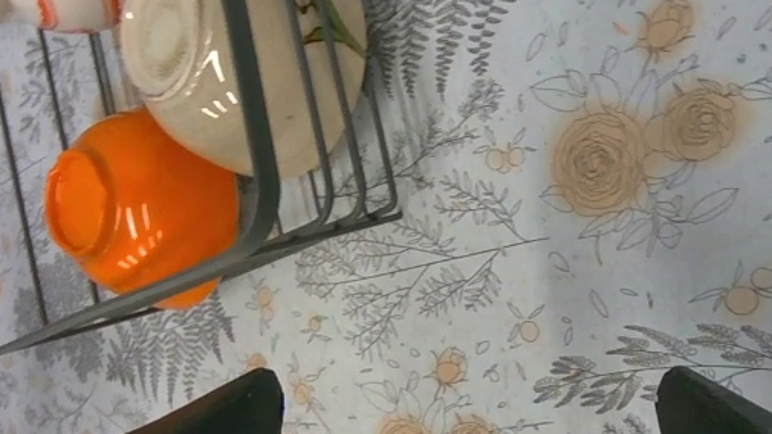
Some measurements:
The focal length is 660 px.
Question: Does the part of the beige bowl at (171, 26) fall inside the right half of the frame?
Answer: no

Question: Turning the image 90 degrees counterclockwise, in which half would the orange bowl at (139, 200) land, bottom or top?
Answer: bottom

